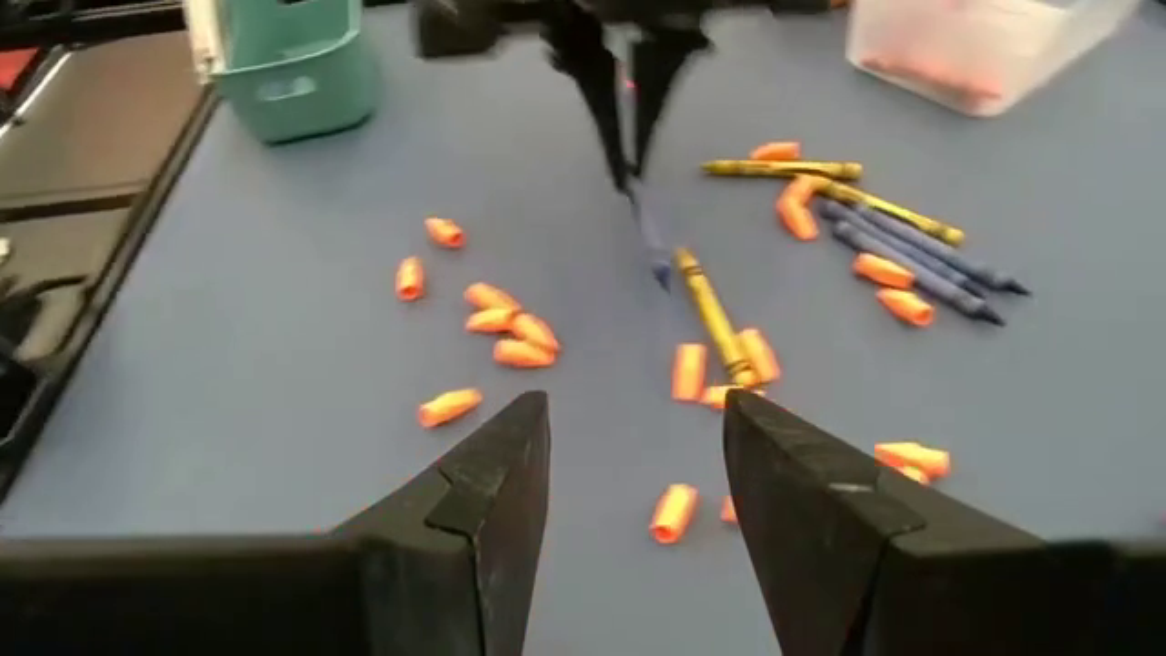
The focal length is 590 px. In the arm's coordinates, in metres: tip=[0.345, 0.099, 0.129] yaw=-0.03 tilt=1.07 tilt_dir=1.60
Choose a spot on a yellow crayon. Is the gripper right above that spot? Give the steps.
Yellow crayon: pixel (711, 310)
Going straight down, the gripper lands at: (652, 620)
Gap right in the image ≈ 0.038 m
Gap up in the image ≈ 0.134 m
Image right, in the arm's axes = (cos(yaw), sin(yaw)) = (cos(-0.03), sin(-0.03)) = (1.000, -0.030)
Image up, in the arm's axes = (-sin(yaw), cos(yaw)) = (0.030, 1.000)
Move = gap right × image right + gap up × image up = 0.038 × (1.000, -0.030) + 0.134 × (0.030, 1.000) = (0.042, 0.133) m
New position = tip + move = (0.345, 0.099) + (0.042, 0.133) = (0.387, 0.232) m
Distance to move = √(0.042² + 0.133²) = 0.139 m
Lined up (within 0.02 m)? 0.139 ≥ 0.02, so no
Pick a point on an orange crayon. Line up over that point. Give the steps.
Orange crayon: pixel (460, 401)
Going straight down, the gripper lands at: (652, 620)
Gap right in the image ≈ -0.080 m
Gap up in the image ≈ 0.090 m
Image right, in the arm's axes = (cos(yaw), sin(yaw)) = (cos(-0.03), sin(-0.03)) = (1.000, -0.030)
Image up, in the arm's axes = (-sin(yaw), cos(yaw)) = (0.030, 1.000)
Move = gap right × image right + gap up × image up = -0.080 × (1.000, -0.030) + 0.090 × (0.030, 1.000) = (-0.077, 0.092) m
New position = tip + move = (0.345, 0.099) + (-0.077, 0.092) = (0.268, 0.191) m
Distance to move = √((-0.077)² + 0.092²) = 0.120 m
Already lined up (within 0.02 m)? 0.120 ≥ 0.02, so no
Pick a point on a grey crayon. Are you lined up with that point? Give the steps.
Grey crayon: pixel (981, 272)
Going straight down, the gripper lands at: (652, 620)
Gap right in the image ≈ 0.173 m
Gap up in the image ≈ 0.152 m
Image right, in the arm's axes = (cos(yaw), sin(yaw)) = (cos(-0.03), sin(-0.03)) = (1.000, -0.030)
Image up, in the arm's axes = (-sin(yaw), cos(yaw)) = (0.030, 1.000)
Move = gap right × image right + gap up × image up = 0.173 × (1.000, -0.030) + 0.152 × (0.030, 1.000) = (0.178, 0.147) m
New position = tip + move = (0.345, 0.099) + (0.178, 0.147) = (0.523, 0.246) m
Distance to move = √(0.178² + 0.147²) = 0.231 m
Lined up (within 0.02 m)? 0.231 ≥ 0.02, so no
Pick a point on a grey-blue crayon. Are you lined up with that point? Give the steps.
Grey-blue crayon: pixel (851, 235)
Going straight down, the gripper lands at: (652, 620)
Gap right in the image ≈ 0.119 m
Gap up in the image ≈ 0.182 m
Image right, in the arm's axes = (cos(yaw), sin(yaw)) = (cos(-0.03), sin(-0.03)) = (1.000, -0.030)
Image up, in the arm's axes = (-sin(yaw), cos(yaw)) = (0.030, 1.000)
Move = gap right × image right + gap up × image up = 0.119 × (1.000, -0.030) + 0.182 × (0.030, 1.000) = (0.124, 0.178) m
New position = tip + move = (0.345, 0.099) + (0.124, 0.178) = (0.469, 0.277) m
Distance to move = √(0.124² + 0.178²) = 0.217 m
Lined up (within 0.02 m)? 0.217 ≥ 0.02, so no
